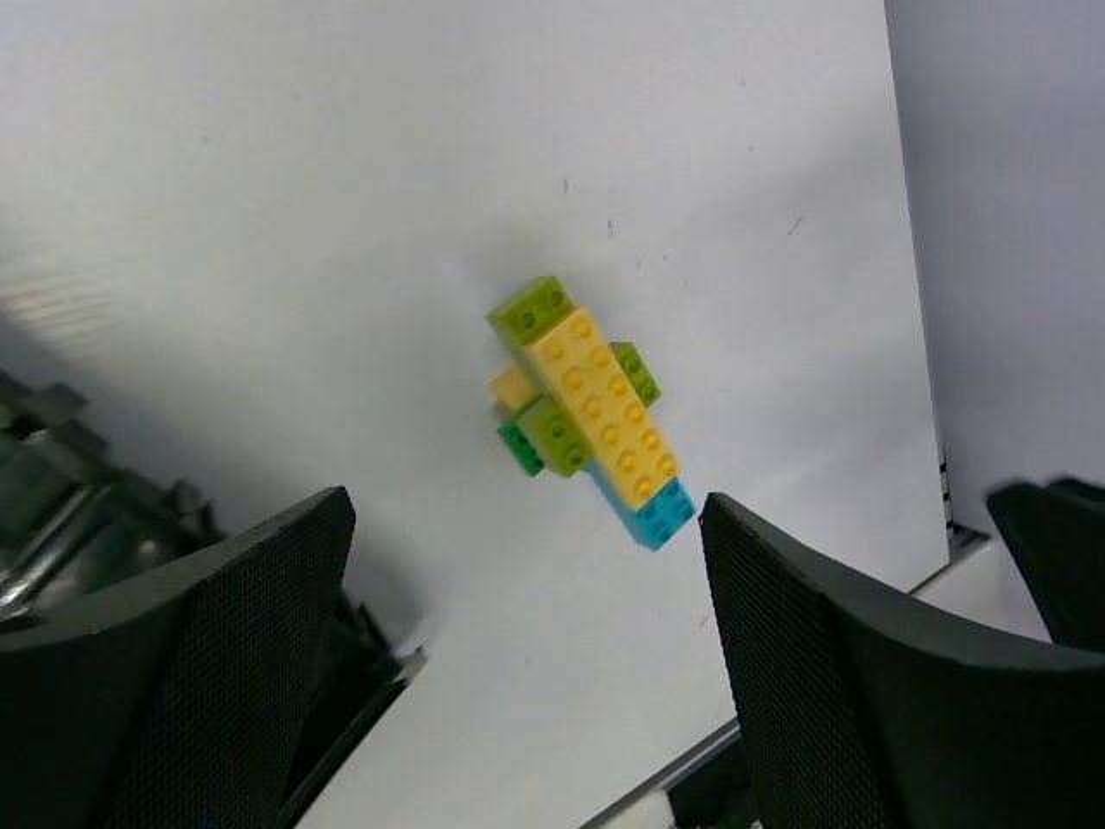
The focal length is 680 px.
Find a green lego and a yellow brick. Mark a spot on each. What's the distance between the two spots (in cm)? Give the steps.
Green lego: pixel (539, 306), depth ~ 28.4 cm
Yellow brick: pixel (577, 367), depth ~ 28.8 cm
Difference in the image plane ~ 3.0 cm
Depth difference = 28.8 - 28.4 = 0.4 cm
Straight-line distance = sqrt(difference in the image plane**2 + depth difference**2) = sqrt(3.0**2 + 0.4**2) = 3.0 cm
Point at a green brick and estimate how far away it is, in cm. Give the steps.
Position in the image: (546, 423)
Edge pixels: (532, 405), (577, 468)
Apparent size = sqrt((577 - 532)**2 + (468 - 405)**2) = 77 px
True size ~ 3.5 cm
Depth = focal length * true size / apparent size = 680 * 3.5 / 77 = 30.9 cm
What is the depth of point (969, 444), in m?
0.588
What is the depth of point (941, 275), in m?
0.541
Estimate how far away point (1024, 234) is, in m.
0.481
